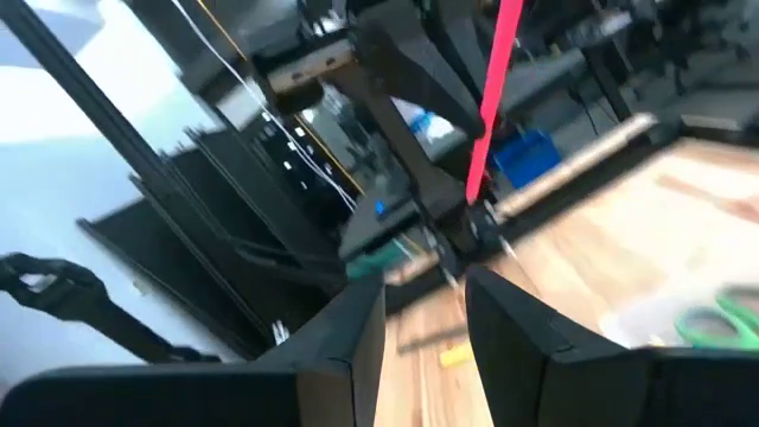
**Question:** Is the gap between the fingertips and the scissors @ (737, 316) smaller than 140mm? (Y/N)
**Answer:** N

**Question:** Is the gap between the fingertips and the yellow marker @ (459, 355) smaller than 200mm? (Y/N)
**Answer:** N

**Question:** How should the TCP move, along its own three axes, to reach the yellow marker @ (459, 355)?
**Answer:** right: 80mm; down: 283mm; forward: 293mm

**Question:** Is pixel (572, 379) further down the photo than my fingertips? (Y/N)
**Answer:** Y

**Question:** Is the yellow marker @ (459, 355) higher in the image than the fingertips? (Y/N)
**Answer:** N

